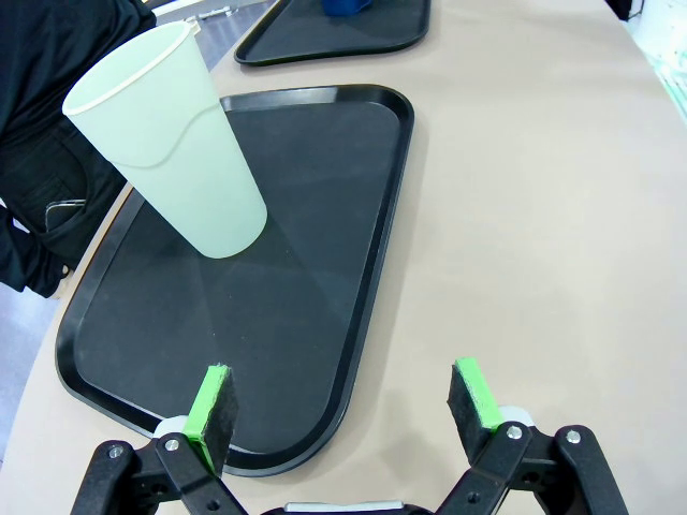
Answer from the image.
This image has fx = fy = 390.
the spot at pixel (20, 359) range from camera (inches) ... 57
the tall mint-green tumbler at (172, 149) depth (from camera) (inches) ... 8
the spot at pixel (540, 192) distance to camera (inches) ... 10
